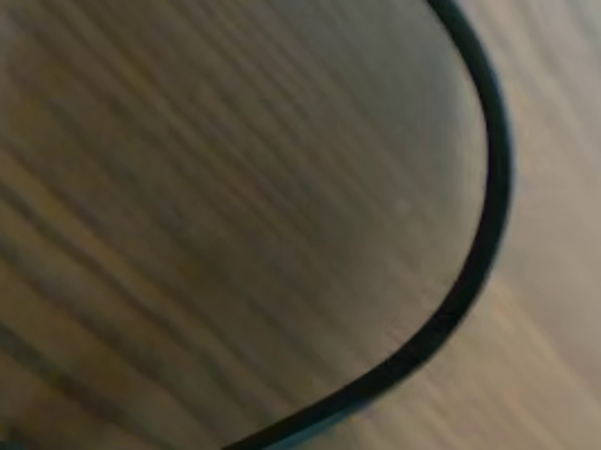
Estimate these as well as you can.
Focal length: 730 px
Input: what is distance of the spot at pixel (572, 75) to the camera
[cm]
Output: Estimated at 22cm.
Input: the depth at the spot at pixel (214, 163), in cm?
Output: Approximately 16cm.
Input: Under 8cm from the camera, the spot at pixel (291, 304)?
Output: no
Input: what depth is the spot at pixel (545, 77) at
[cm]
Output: Close to 21cm.
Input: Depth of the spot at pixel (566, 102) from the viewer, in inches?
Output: Somewhere near 9in.
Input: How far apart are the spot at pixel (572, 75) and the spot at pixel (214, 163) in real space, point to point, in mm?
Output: It's about 124mm.
